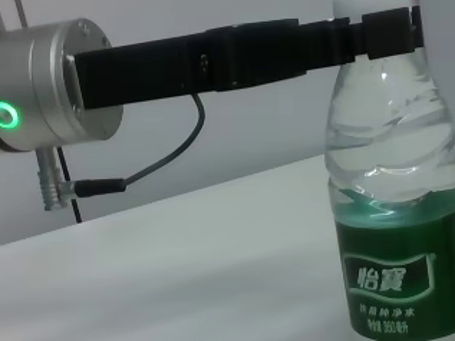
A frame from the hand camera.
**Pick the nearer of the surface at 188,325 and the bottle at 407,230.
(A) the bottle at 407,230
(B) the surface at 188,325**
(A) the bottle at 407,230

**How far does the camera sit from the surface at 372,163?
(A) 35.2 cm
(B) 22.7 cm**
(A) 35.2 cm

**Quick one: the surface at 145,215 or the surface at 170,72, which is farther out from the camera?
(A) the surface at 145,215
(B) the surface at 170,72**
(A) the surface at 145,215

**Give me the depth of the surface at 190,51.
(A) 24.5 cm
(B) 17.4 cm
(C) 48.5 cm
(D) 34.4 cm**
(D) 34.4 cm

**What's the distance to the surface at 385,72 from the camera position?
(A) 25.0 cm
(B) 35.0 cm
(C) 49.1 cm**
(B) 35.0 cm

